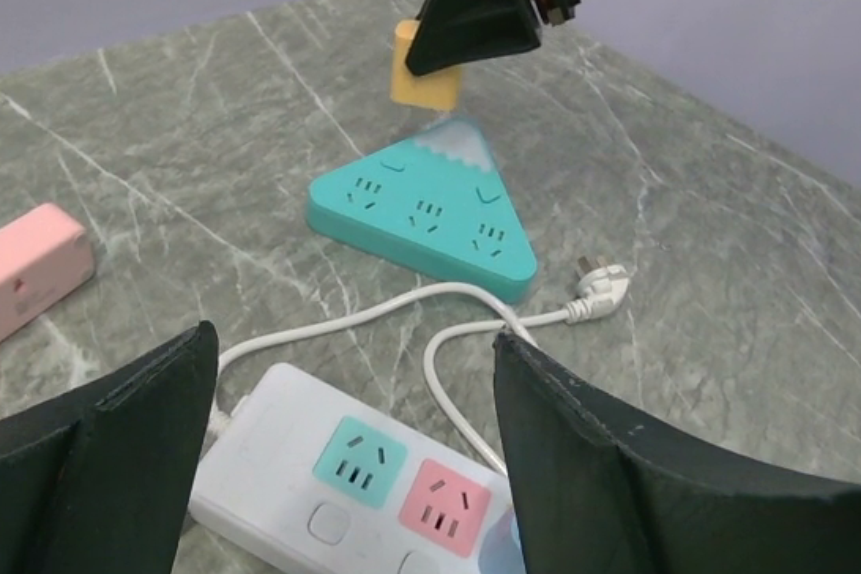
So is the teal triangular socket block at 423,204 left of the fingers, or right of them? The teal triangular socket block at 423,204? right.
fingertips—the white power strip at 388,522 distance? Roughly is fine. Approximately 14 centimeters.
After a 16 centimeters push forward along its pointing axis, is the end effector still shy of the teal triangular socket block at 423,204? (Y/N) Y.
Relative to my fingertips, how far to the side is the plug at 603,289? Roughly is fine. About 15 centimeters to the right.
